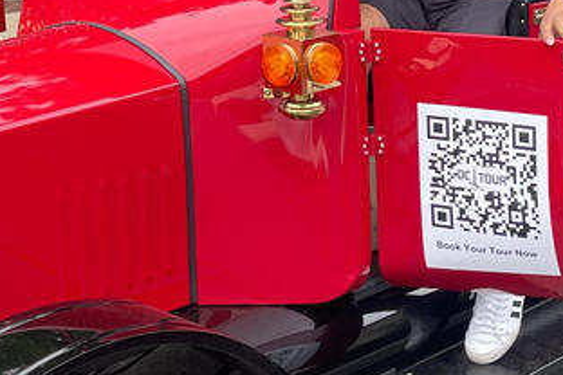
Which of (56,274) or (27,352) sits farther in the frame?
(56,274)

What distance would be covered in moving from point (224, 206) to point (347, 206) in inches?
12.2

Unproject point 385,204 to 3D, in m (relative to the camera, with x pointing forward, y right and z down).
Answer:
(3.31, 0.26, 0.04)

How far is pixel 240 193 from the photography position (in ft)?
10.4

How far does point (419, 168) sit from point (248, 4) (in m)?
0.58

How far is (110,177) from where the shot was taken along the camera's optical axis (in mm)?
2939

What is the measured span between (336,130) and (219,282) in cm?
47

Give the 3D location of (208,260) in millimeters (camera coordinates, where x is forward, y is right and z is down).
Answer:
(3192, -176, 175)

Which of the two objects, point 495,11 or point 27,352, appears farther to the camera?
point 495,11

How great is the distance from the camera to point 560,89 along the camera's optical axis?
2.99 meters

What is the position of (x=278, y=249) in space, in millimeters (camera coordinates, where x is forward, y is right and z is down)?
(3238, -7, 151)

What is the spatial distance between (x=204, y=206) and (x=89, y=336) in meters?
0.70

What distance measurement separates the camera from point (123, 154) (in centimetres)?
295

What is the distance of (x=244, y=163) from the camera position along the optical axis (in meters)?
3.14

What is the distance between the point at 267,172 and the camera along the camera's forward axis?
10.4 feet

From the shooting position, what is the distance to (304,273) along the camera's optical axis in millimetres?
3266

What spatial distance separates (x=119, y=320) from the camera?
2.61 metres

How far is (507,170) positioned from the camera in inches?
123

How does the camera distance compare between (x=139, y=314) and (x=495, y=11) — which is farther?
(x=495, y=11)

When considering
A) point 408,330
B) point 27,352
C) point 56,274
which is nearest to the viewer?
point 27,352

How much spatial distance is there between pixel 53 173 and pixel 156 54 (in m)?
0.41

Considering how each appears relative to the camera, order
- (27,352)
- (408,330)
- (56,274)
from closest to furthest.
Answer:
(27,352) < (56,274) < (408,330)

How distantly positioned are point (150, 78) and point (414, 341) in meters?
1.03
